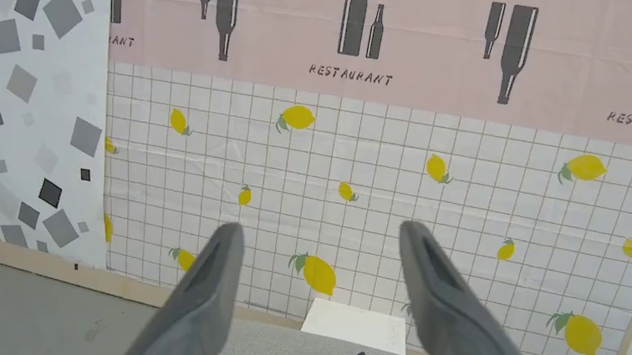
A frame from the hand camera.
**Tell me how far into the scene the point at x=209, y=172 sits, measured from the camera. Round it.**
approximately 97 centimeters

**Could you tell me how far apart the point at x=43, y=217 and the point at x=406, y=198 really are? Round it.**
approximately 96 centimeters

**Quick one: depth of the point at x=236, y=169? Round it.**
approximately 96 centimeters

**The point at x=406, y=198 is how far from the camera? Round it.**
approximately 90 centimeters

